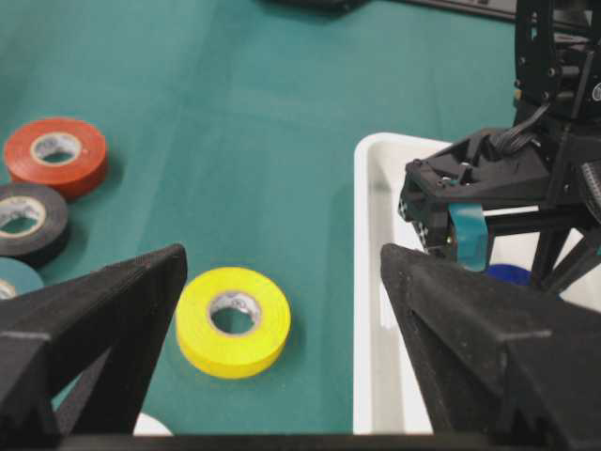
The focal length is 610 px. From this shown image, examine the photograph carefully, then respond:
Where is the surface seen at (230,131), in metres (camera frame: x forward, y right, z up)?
(0.513, -0.056, 0.086)

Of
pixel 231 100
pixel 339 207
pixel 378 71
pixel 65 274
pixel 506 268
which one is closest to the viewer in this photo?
pixel 65 274

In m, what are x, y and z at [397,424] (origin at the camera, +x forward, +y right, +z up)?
(0.369, 0.061, -0.116)

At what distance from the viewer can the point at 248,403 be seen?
36.4 cm

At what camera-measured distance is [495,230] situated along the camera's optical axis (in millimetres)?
311

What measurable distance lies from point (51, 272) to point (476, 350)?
357 mm

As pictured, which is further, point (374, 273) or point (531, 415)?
point (374, 273)

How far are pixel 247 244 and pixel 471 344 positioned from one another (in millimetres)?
348

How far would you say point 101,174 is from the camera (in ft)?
1.475

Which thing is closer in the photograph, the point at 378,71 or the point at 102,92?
the point at 102,92

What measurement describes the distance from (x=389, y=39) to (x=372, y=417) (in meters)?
0.441

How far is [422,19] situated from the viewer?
26.90 inches

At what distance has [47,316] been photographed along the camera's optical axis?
0.095 meters

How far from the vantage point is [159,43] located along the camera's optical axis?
1.882 feet

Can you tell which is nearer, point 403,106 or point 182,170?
point 182,170

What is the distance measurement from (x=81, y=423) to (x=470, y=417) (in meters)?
0.074

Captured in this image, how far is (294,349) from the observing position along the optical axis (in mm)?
392

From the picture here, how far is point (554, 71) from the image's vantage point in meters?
0.271

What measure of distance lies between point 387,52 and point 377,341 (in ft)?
1.159

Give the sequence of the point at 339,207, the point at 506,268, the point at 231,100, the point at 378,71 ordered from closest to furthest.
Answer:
the point at 506,268, the point at 339,207, the point at 231,100, the point at 378,71

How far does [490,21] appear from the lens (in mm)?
708

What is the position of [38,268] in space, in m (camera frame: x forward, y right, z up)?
(0.398, -0.170, -0.023)

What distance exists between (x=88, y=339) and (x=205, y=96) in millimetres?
463
